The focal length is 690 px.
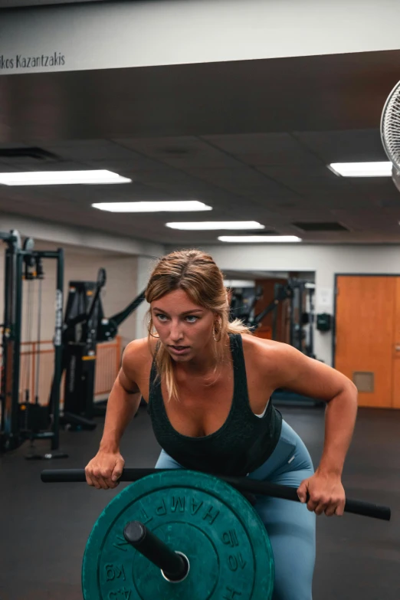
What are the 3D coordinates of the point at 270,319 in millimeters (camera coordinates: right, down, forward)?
(1845, 504, 18078)

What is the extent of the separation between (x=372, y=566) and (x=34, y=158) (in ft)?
10.6

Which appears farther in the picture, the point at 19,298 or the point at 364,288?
the point at 364,288

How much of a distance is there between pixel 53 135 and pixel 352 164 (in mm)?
2071

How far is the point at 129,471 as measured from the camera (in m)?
1.39

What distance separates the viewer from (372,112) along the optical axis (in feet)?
9.34

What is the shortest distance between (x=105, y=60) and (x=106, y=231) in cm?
674

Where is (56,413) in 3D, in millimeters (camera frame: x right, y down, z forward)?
(-1265, 998, 6047)

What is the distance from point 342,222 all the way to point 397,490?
11.1 feet

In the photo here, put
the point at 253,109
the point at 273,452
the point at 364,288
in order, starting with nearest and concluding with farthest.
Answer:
the point at 273,452, the point at 253,109, the point at 364,288

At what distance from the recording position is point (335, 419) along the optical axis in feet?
4.72

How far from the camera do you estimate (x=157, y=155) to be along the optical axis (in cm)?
439

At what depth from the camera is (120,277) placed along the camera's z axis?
412 inches

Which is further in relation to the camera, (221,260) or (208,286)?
(221,260)

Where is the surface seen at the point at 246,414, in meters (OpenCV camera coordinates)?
(0.09, 0.23, 1.39)

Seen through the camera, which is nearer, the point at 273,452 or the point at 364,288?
the point at 273,452

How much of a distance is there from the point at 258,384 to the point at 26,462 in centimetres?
465

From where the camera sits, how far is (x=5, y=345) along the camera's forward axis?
5812mm

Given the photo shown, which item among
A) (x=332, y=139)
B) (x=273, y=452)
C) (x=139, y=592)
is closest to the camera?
(x=139, y=592)

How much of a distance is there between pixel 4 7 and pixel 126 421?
1606 millimetres

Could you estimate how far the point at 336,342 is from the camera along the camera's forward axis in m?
9.98

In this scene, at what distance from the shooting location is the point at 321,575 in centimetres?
333

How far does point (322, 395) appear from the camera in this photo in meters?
1.46
